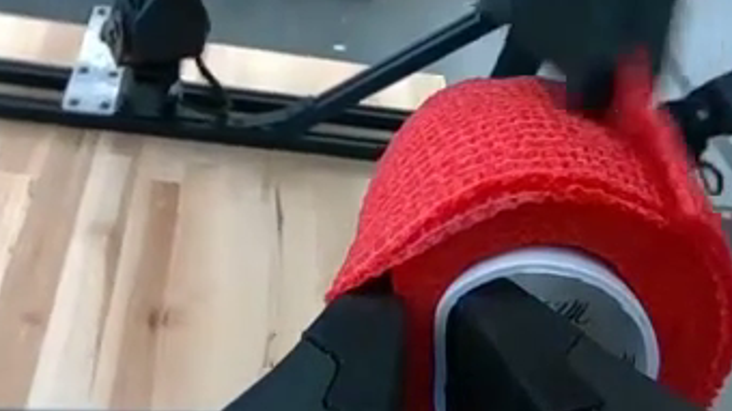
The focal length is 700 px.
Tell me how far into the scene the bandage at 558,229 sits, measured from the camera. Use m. 0.090 m.
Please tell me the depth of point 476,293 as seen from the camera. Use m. 0.087 m.
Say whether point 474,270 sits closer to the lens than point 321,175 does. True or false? True.
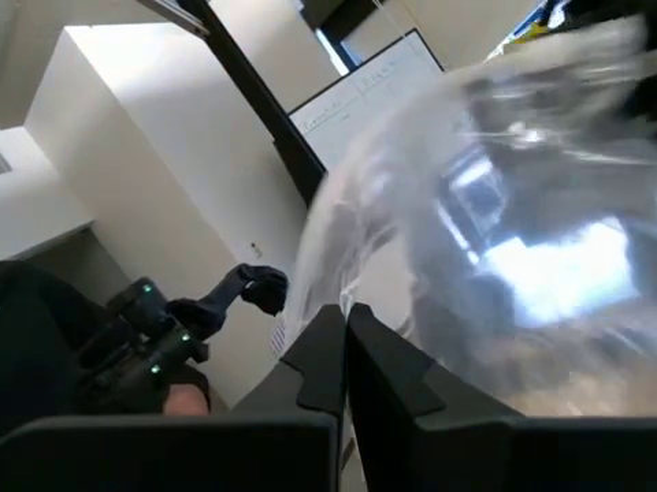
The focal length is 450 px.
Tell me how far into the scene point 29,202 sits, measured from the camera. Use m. 3.167 m.
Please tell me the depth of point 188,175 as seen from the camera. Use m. 3.133 m.
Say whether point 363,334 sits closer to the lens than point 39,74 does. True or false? True.
